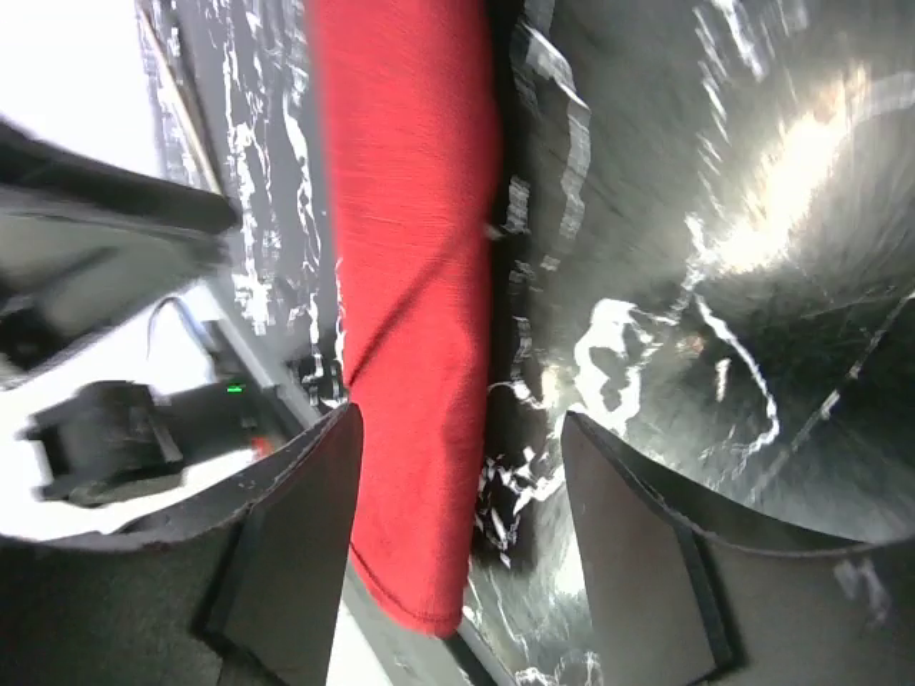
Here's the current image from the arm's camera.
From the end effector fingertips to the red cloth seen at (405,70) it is 10.0 centimeters.
